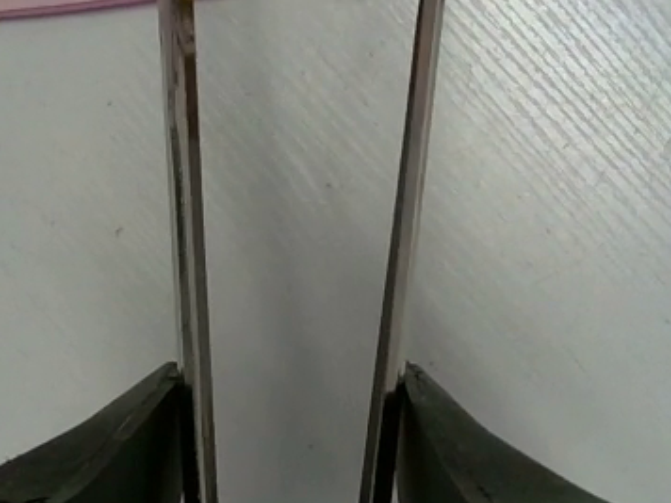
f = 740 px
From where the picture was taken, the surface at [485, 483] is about 85 mm away.
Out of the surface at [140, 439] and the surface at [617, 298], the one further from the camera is the surface at [617, 298].
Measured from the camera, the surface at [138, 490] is 105 mm away.
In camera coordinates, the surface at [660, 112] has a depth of 215 mm.
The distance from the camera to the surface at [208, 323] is 244 mm.
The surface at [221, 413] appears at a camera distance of 249 mm.
